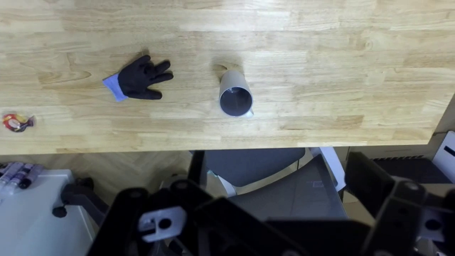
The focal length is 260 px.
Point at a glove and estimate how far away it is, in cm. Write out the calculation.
Location: (141, 74)
Opposite edges: (130, 63), (152, 99)
Size in pixels = √((152 - 130)² + (99 - 63)²) = 42 px
Physical size ≈ 11.2 cm
Distance from the camera = focal length · physical size / size in pixels = 260 · 11.2 / 42 = 69.3 cm
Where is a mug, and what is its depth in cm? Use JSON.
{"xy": [236, 96], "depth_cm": 73.5}
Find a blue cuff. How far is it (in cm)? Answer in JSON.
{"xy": [111, 81], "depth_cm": 71.9}
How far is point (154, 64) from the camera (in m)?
0.706
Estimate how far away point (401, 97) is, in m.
0.795
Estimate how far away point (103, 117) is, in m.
0.786
